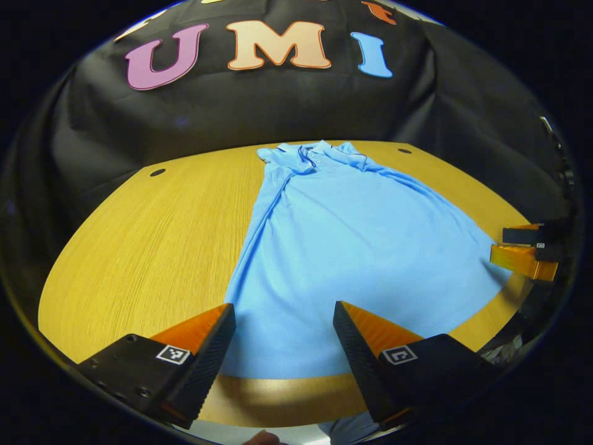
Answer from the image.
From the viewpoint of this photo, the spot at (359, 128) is 63.3 cm away.
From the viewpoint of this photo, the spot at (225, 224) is 25.8 cm away.
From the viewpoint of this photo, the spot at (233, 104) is 49.5 cm away.
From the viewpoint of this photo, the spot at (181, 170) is 45.5 cm away.
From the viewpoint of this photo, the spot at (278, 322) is 15.1 cm away.
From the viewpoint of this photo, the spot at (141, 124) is 43.0 cm away.
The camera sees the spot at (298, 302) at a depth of 16.8 cm.
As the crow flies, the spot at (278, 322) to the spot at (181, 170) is 49.9 cm.
